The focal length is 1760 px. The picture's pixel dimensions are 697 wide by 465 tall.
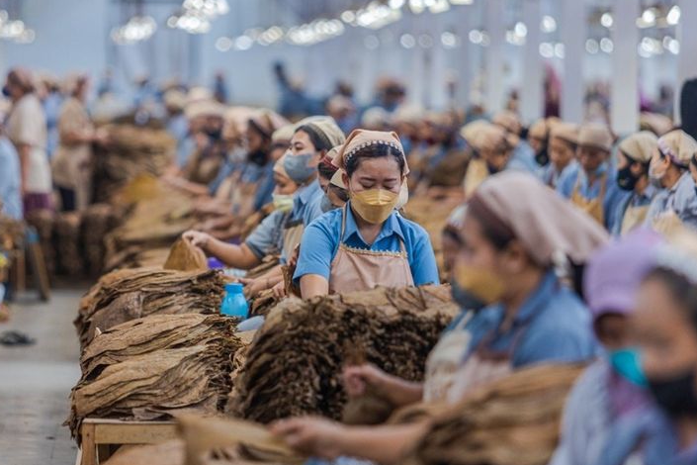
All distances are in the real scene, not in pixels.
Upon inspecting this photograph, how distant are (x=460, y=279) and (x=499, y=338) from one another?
20cm

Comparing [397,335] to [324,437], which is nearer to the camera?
[324,437]

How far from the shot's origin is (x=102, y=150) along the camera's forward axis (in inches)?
859

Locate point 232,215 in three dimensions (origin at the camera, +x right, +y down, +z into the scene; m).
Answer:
(-0.87, -0.13, 13.27)

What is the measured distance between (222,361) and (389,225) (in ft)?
2.97

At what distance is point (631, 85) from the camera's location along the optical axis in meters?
15.6

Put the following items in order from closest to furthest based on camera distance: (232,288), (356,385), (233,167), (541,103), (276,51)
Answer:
(356,385) < (232,288) < (233,167) < (541,103) < (276,51)

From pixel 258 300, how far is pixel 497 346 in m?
4.00

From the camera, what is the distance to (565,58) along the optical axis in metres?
17.5

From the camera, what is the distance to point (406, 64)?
35.8 m

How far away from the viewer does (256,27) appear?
154 ft

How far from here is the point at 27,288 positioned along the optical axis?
62.5ft

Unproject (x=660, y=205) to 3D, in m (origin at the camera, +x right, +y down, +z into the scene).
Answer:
(2.04, -0.18, 11.57)

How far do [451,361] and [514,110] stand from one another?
18074mm

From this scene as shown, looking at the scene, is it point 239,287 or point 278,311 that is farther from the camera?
point 239,287

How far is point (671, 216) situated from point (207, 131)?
28.7 ft

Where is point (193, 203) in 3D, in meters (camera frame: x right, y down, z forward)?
(-1.29, -0.24, 14.64)

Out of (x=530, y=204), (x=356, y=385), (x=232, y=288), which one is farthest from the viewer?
(x=232, y=288)

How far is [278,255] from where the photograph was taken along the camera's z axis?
9.51 m

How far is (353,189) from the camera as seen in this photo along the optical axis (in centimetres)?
706

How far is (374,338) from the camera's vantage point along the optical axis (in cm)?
592

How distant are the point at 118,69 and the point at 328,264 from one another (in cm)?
3804
